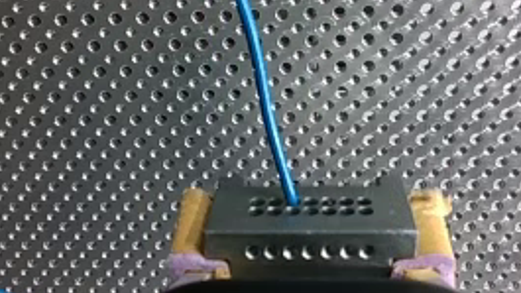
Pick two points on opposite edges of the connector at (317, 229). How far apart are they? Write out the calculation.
Real size ≈ 3.9 cm
Edge pixels: (205, 229), (413, 229)
Apparent size = 413 - 205 = 208 px
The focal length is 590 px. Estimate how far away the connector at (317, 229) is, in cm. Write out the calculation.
Depth = focal length * real size / apparent size = 590 * 3.9 / 208 = 11.1 cm
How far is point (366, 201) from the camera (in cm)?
12.0
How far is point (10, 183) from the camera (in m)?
0.495
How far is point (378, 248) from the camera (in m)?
0.112
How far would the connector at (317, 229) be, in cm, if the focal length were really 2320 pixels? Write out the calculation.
Depth = focal length * real size / apparent size = 2320 * 3.9 / 208 = 43.5 cm
